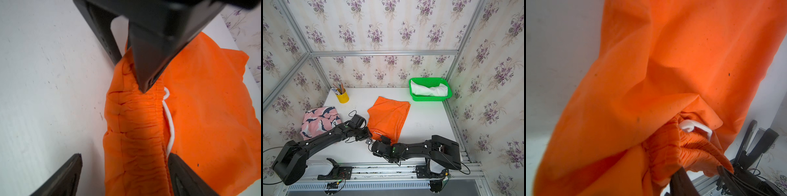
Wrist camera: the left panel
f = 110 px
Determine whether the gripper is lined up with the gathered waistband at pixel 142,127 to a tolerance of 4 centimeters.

Yep.

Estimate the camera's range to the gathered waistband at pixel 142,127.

11.0 centimeters.

